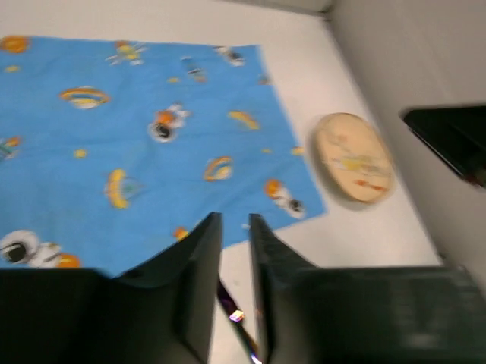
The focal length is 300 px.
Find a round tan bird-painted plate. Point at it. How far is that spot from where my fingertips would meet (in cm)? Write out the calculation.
Where the fingertips would meet: pixel (233, 218), depth ~ 14.9 cm
Round tan bird-painted plate: pixel (355, 155), depth ~ 61.5 cm
Forward = object depth - fingertip depth = 61.5 - 14.9 = 46.6 cm
Right of the fingertips ~ 23.4 cm
Down from the fingertips ~ -7.9 cm
Straight-line distance = sqrt(forward**2 + right**2 + down**2) = sqrt(46.6**2 + 23.4**2 + (-7.9)**2) = 52.7 cm
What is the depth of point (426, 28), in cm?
63.0
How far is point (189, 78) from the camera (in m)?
0.51
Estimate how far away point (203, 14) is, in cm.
58.5
